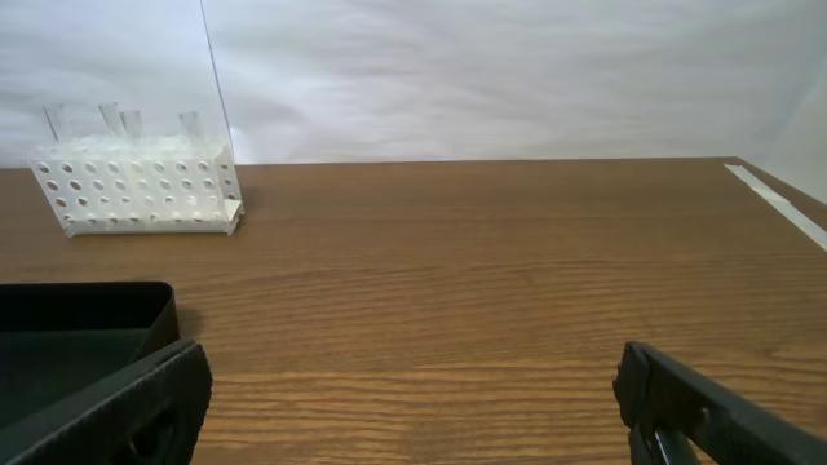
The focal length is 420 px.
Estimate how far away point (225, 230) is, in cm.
45.0
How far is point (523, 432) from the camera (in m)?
0.265
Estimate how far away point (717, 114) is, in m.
0.627
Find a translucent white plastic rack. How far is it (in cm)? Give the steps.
Pixel: (127, 181)
Edges: (33, 170), (234, 167)
Span in the image = √((234 − 33)² + (170 − 167)²) = 201 px
Real span ≈ 19.0 cm
Depth = focal length × real span / span in the image = 420 × 19.0 / 201 = 39.7 cm
